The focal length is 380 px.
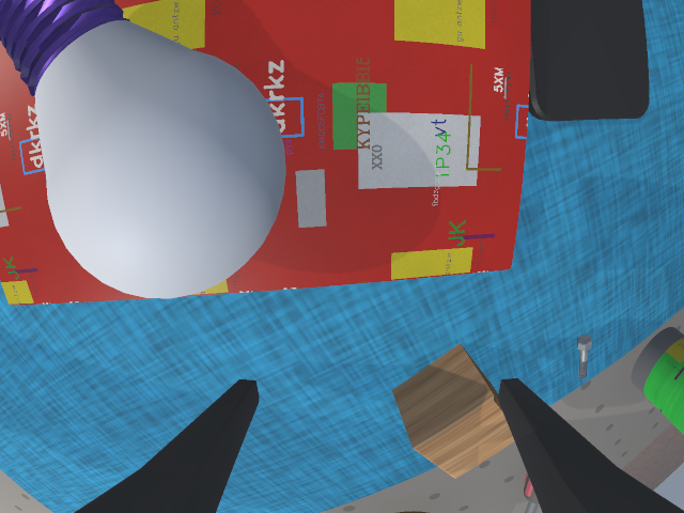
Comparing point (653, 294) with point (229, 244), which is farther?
point (653, 294)

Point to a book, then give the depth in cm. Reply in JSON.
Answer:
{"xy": [351, 118], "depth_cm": 9.5}

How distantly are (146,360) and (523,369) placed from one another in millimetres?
179

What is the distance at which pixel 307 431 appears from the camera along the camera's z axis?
16.9cm

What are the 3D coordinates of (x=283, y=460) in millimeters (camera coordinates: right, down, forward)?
(-32, 105, 176)

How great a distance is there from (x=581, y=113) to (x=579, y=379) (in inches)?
6.08

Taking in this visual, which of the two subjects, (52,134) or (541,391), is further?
(541,391)

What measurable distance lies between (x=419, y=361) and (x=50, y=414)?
19.8 cm

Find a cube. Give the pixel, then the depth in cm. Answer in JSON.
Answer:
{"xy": [453, 414], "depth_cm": 13.1}

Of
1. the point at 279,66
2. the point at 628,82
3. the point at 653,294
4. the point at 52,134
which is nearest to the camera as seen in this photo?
the point at 52,134

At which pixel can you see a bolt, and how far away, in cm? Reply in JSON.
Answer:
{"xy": [584, 345], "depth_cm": 16.3}

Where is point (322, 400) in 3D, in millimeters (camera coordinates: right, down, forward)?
(-10, 65, 162)

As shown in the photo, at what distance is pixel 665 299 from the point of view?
173 millimetres

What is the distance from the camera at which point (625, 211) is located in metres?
0.144

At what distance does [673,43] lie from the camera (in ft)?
0.366

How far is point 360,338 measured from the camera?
15.1cm

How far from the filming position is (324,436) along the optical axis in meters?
0.172

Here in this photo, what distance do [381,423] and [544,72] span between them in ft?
0.555

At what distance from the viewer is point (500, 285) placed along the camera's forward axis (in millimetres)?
150

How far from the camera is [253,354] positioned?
0.148m

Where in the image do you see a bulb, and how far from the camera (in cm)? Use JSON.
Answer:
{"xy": [144, 146], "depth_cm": 4.7}
